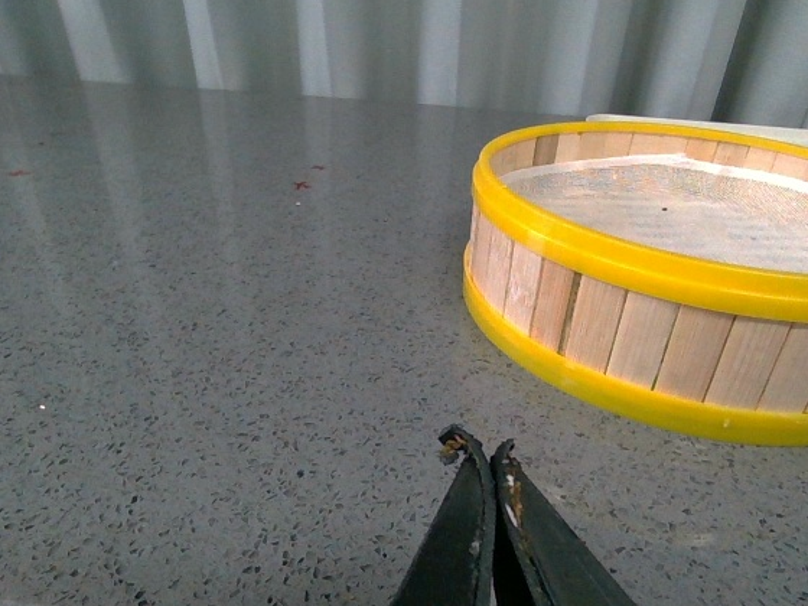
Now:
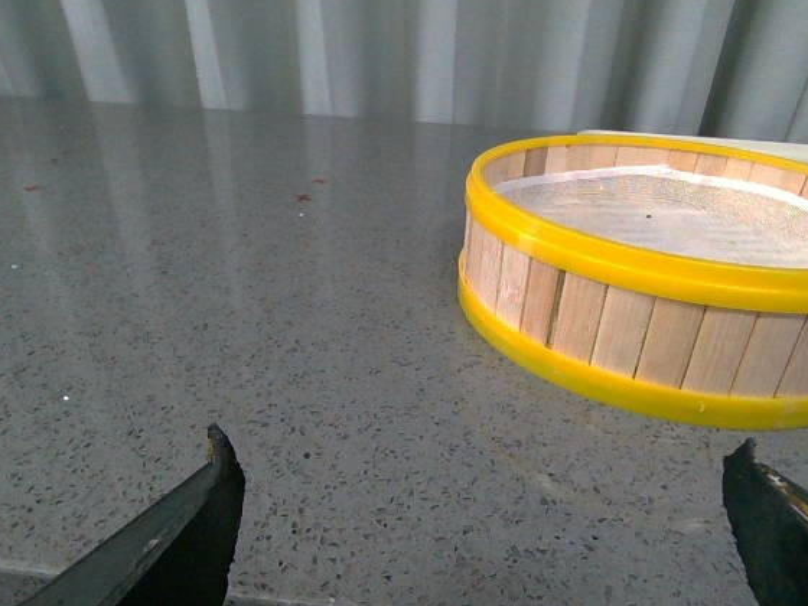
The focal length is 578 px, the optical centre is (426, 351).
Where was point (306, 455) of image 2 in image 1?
[300, 473]
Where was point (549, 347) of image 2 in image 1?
[561, 353]
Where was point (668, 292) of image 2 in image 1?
[694, 299]
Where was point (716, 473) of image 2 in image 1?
[741, 496]
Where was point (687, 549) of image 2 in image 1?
[713, 584]
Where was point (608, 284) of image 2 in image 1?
[627, 290]
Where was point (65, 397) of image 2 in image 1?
[42, 406]
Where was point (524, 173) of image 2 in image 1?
[533, 162]
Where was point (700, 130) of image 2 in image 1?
[714, 113]
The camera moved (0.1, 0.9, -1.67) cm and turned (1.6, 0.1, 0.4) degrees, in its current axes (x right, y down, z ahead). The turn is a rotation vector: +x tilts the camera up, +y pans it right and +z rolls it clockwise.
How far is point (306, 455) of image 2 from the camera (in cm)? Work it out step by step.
Same point in image 1: (300, 473)
Lens distortion: small
Corrected for the turn = (300, 473) rotated by (-1.6, -0.1, -0.4) degrees = (299, 491)
Disparity in y = 491 - 455 = 36 px
Pixels from centre = 491 - 351 = 140 px
Depth = (focal length · move down - pixels from centre · move ahead) / disparity = (578 · 0.9 - 140 · (-1.67)) / 36 = (520.2 - (-233.8)) / 36 = 754 / 36 = 20.9 cm
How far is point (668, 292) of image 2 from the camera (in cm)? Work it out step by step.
Same point in image 1: (694, 299)
Lens distortion: small
Corrected for the turn = (694, 299) rotated by (-1.6, -0.1, -0.4) degrees = (692, 313)
Disparity in x = 692 - 668 = 24 px
Pixels from centre = 692 - 426 = 266 px
Depth = (focal length · move right - pixels from centre · move ahead) / disparity = (578 · 0.1 - 266 · (-1.67)) / 24 = (57.8 - (-444.22)) / 24 = 502.02 / 24 = 20.9 cm
